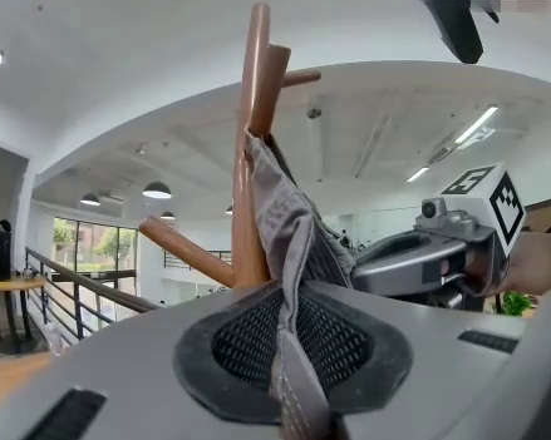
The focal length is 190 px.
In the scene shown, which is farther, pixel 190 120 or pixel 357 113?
pixel 357 113

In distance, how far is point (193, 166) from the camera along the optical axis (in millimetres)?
4866

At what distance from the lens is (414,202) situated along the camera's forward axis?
5.393 metres

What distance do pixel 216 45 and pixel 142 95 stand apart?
0.696 m

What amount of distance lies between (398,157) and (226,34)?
193.94 inches

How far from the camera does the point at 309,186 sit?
614.0 centimetres

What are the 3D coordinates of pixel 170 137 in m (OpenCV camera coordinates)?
(-2.116, -1.566, 3.276)

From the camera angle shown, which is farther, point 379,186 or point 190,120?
point 379,186

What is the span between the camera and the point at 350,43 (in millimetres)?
707

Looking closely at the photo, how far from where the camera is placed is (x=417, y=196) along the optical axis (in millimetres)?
5366

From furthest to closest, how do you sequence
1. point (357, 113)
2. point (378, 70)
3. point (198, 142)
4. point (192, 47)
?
point (198, 142) → point (357, 113) → point (192, 47) → point (378, 70)

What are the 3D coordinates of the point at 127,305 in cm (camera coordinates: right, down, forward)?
(-85.2, 52.0, 93.6)

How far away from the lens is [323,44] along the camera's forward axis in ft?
2.456

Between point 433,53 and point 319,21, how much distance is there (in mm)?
704

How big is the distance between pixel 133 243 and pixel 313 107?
26.225ft

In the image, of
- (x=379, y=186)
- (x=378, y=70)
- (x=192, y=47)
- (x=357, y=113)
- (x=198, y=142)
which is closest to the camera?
(x=378, y=70)

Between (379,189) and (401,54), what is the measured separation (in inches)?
226.09

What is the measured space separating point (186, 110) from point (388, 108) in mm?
3126

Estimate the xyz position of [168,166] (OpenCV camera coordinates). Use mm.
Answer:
(-2942, -1392, 4713)

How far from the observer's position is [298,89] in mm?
933

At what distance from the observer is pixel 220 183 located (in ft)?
20.732

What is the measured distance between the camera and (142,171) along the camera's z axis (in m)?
4.732

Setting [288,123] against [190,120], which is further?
[288,123]
